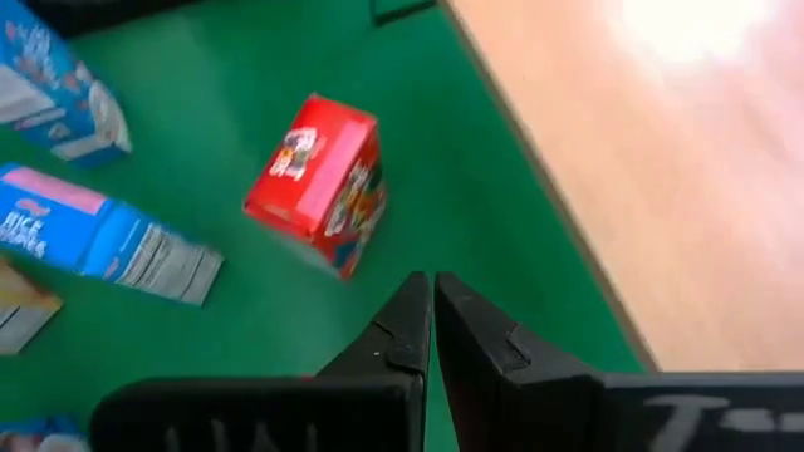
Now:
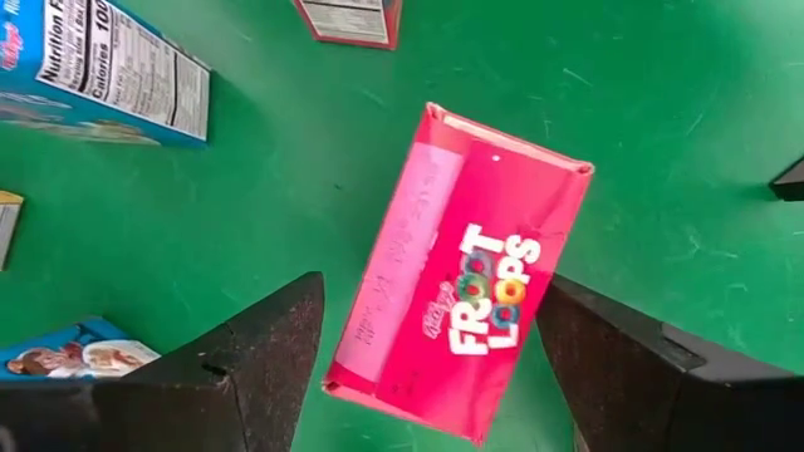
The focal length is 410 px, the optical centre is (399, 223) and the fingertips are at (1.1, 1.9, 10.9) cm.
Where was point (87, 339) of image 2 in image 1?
[49, 431]
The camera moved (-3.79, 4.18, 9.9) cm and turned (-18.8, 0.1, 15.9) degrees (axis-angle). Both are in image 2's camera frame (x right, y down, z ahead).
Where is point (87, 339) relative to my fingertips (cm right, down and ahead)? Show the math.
Same point in image 1: (49, 431)
Lens distortion: small
Corrected for the turn = (49, 431) rotated by (18.8, -0.1, -15.9) degrees = (137, 357)
Disparity in x = 137 - 87 = 50 px
Pixels from centre = 137 - 399 = -262 px
Depth = (focal length * move right - pixels from centre * move ahead) / disparity = (410 * (-3.79) - (-262) * 9.9) / 50 = (-1553.9 - (-2593.8)) / 50 = 1039.9 / 50 = 20.8 cm
Right of the camera: about -16.1 cm
Down from the camera: about 6.0 cm
From the fingertips = (right, down, depth) - fingertips = (-16.1, 6.0, 20.8) - (1.1, 1.9, 10.9) = (-17.2, 4.1, 9.9) cm
Between the fingers? no
